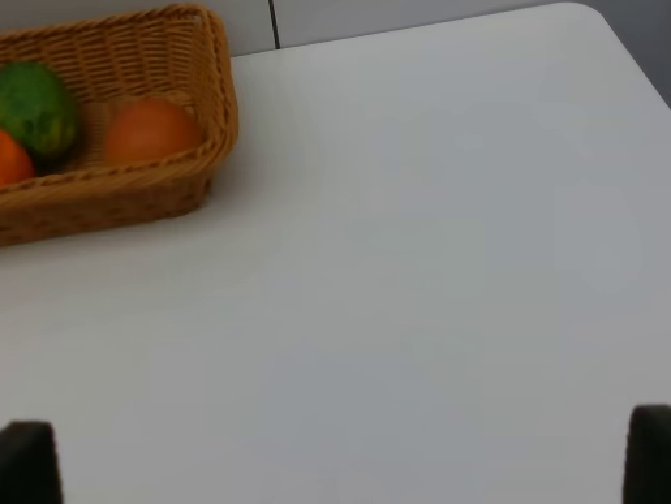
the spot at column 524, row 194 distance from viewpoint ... 21.0in
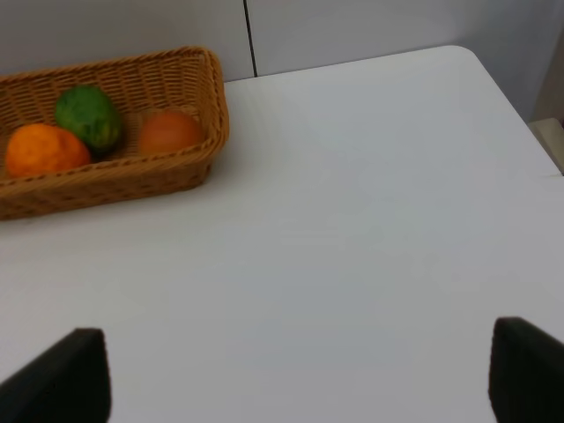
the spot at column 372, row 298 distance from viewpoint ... 17.1in
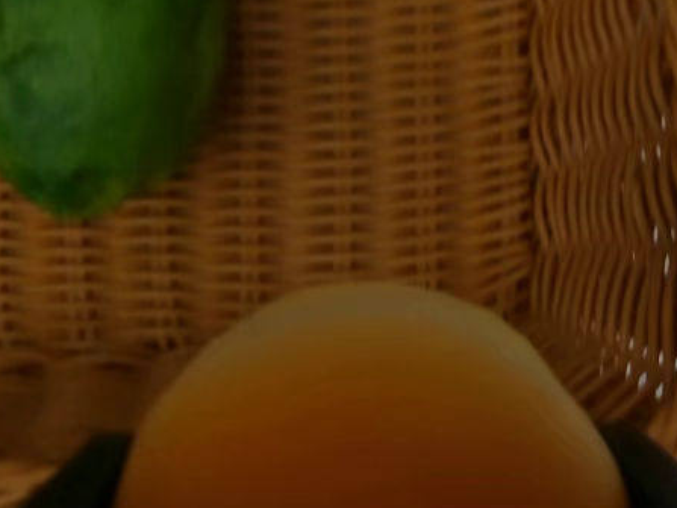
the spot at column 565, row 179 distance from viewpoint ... 10.2in
